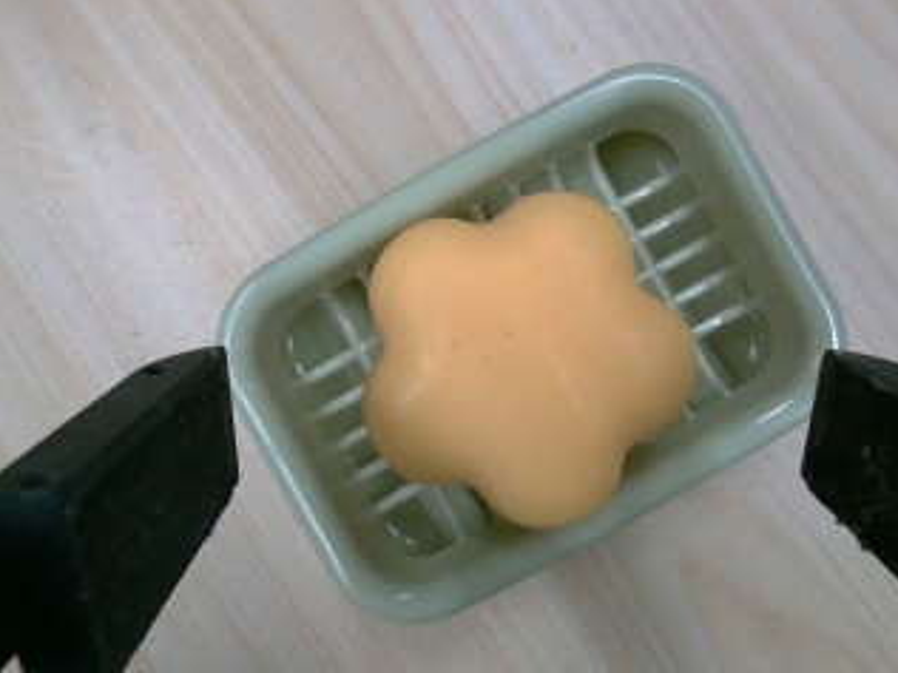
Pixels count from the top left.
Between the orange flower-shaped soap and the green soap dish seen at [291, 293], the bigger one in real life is the green soap dish.
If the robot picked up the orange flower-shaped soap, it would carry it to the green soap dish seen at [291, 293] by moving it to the left in the frame.
